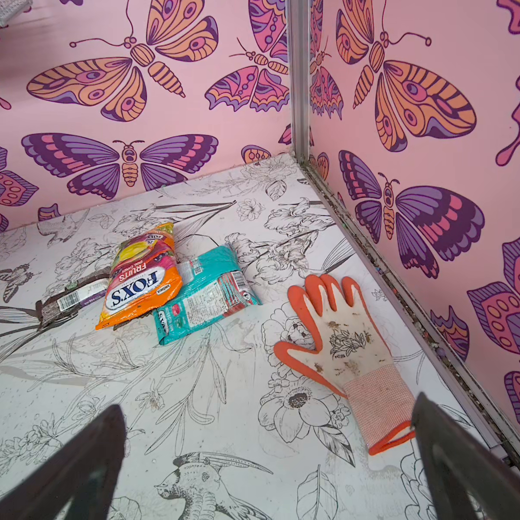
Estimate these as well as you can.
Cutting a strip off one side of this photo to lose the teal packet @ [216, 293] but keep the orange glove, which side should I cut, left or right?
left
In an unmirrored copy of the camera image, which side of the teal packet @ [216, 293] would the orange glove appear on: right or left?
right
